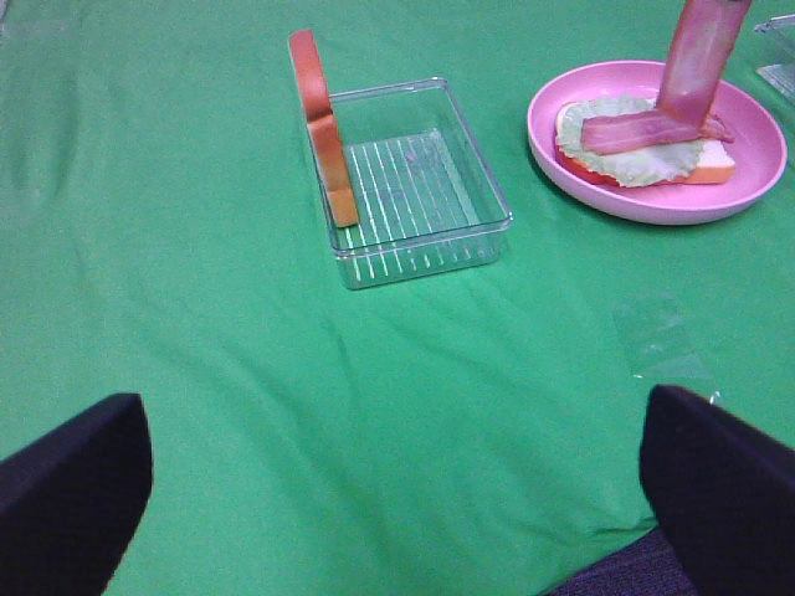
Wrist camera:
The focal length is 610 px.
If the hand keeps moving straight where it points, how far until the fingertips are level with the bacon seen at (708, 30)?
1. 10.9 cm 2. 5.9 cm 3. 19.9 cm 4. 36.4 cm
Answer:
4
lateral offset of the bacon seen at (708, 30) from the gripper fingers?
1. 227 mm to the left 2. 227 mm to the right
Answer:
2
